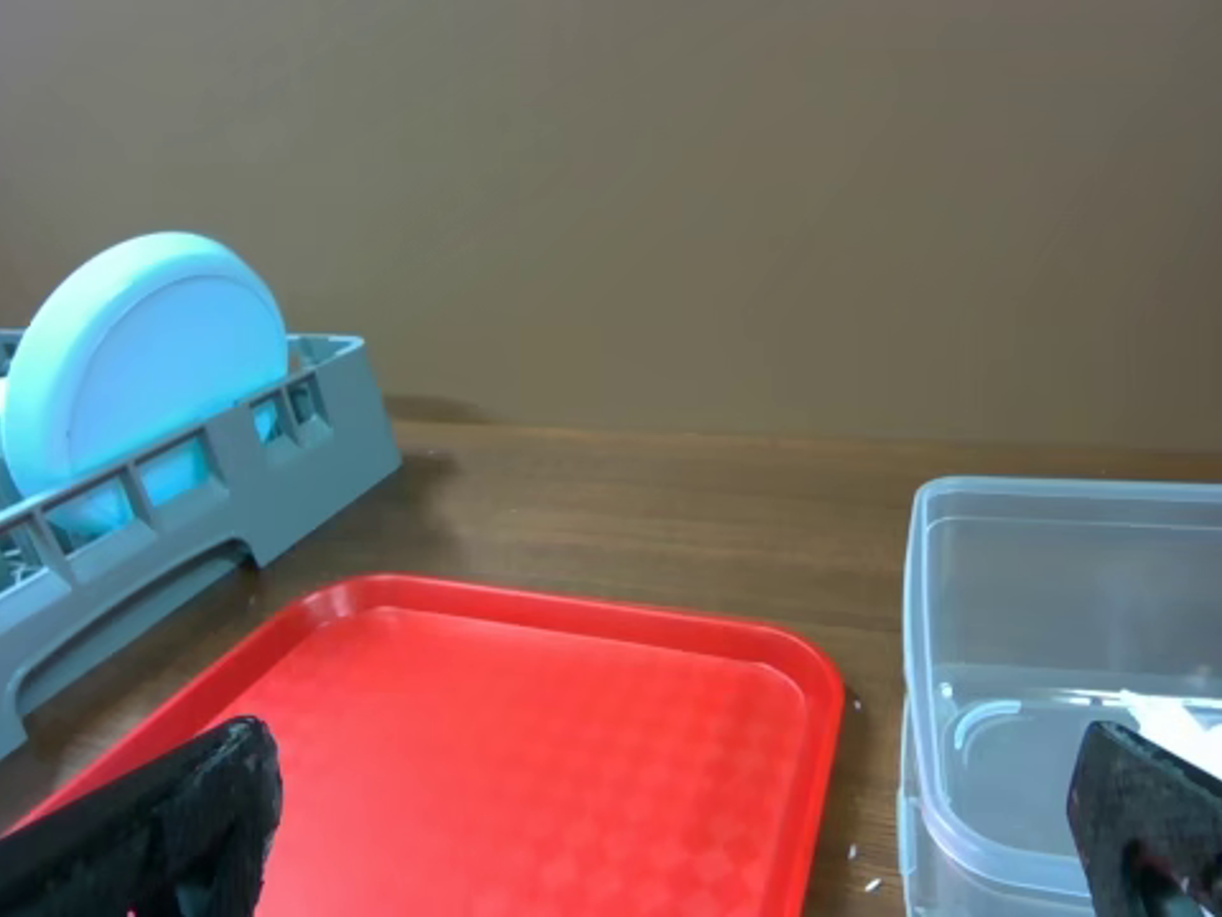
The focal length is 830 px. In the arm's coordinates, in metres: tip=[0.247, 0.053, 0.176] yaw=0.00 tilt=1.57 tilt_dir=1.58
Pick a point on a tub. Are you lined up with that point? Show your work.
Tub: pixel (1192, 635)
Where the gripper would land if lowered straight down: below the picture
Offset right in the picture ~ 0.207 m
Offset up in the picture ~ 0.215 m
Picture right, in the arm's axes = (cos(yaw), sin(yaw)) = (cos(0.00), sin(0.00)) = (1.000, 0.000)
Picture up, in the arm's axes = (-sin(yaw), cos(yaw)) = (0.000, 1.000)
Move = offset right * picture right + offset up * picture up = 0.207 * (1.000, 0.000) + 0.215 * (0.000, 1.000) = (0.207, 0.215) m
Goal = tip + move = (0.247, 0.053) + (0.207, 0.215) = (0.454, 0.268) m
Distance to move = sqrt(0.207**2 + 0.215**2) = 0.298 m
Lined up (within 0.02 m)? 0.298 >= 0.02, so no
